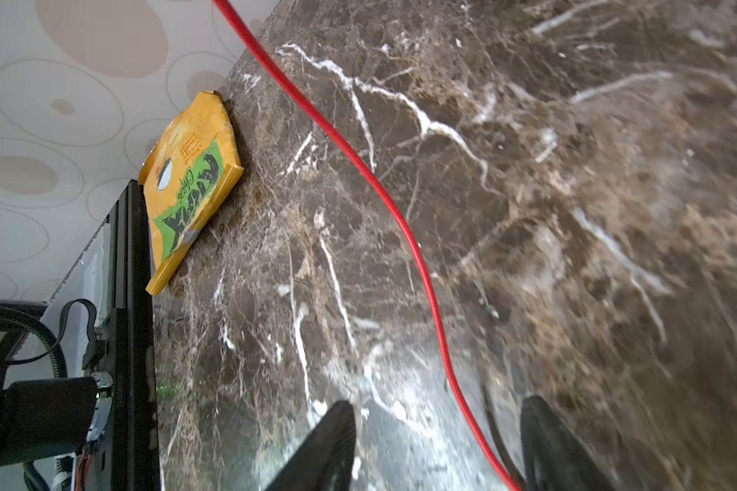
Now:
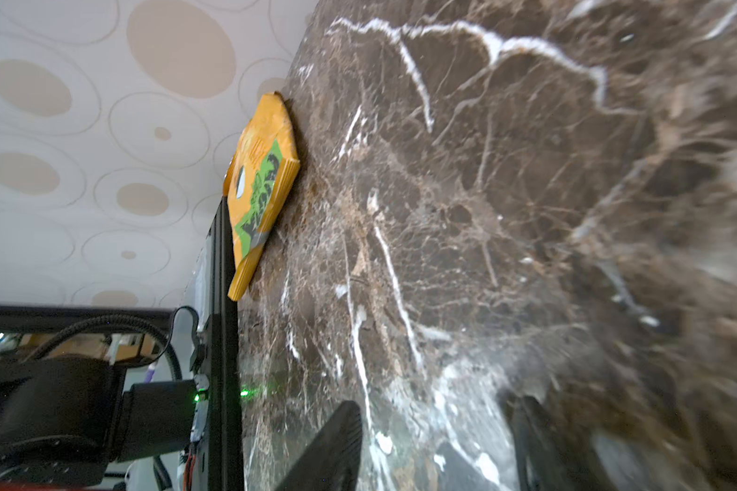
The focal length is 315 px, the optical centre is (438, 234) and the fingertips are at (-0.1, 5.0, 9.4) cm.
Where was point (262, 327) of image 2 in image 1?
[188, 321]
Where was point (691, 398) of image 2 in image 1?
[509, 354]
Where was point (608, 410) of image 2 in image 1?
[471, 365]
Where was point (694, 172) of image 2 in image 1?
[523, 234]
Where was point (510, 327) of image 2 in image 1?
[420, 318]
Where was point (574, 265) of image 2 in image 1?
[461, 280]
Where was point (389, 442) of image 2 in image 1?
[324, 406]
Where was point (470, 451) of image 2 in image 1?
[387, 402]
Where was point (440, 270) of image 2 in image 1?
[374, 278]
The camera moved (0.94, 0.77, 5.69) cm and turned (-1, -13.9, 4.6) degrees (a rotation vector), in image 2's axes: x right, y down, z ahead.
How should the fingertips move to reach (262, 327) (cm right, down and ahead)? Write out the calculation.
Match in image 1: (188, 321)
Lens distortion: small
Without the rotation = (188, 321) rotated by (1, 13.9, -4.6) degrees = (301, 318)
Parallax in x = 301 − 262 = 39 px
Pixels from centre = 301 − 438 = -137 px
Depth = (focal length × move right − pixels from centre × move ahead) / parallax = (315 × 0.94 − (-137) × 5.69) / 39 = (296.1 − (-779.53)) / 39 = 1075.63 / 39 = 27.6 cm
Right of the camera ≈ -15.3 cm
Down from the camera ≈ 7.6 cm
Offset = (right, down, depth) − fingertips = (-15.3, 7.6, 27.6) − (-0.1, 5.0, 9.4) = (-15.2, 2.6, 18.2) cm
Is that point where the fingertips would close? no
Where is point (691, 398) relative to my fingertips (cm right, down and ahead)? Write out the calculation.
Match in image 1: (509, 354)
Lens distortion: small
Without the rotation = (509, 354) rotated by (1, 13.9, -4.6) degrees = (605, 349)
Parallax in x = 605 − 691 = -86 px
Pixels from centre = 605 − 438 = 167 px
Depth = (focal length × move right − pixels from centre × move ahead) / parallax = (315 × 0.94 − 167 × 5.69) / (-86) = (296.1 − 950.23) / (-86) = -654.13 / (-86) = 7.6 cm
Right of the camera ≈ 6.1 cm
Down from the camera ≈ 3.7 cm
Offset = (right, down, depth) − fingertips = (6.1, 3.7, 7.6) − (-0.1, 5.0, 9.4) = (6.2, -1.3, -1.8) cm
Is that point where the fingertips would close? no
